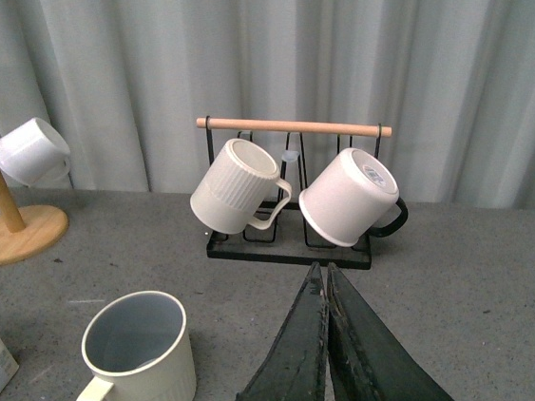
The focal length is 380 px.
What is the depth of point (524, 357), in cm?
39.0
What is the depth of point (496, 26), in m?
0.534
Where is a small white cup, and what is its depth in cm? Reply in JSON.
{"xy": [33, 149], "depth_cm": 48.7}
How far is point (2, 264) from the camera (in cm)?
51.2
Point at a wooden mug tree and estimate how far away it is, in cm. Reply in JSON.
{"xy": [17, 234], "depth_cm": 55.5}
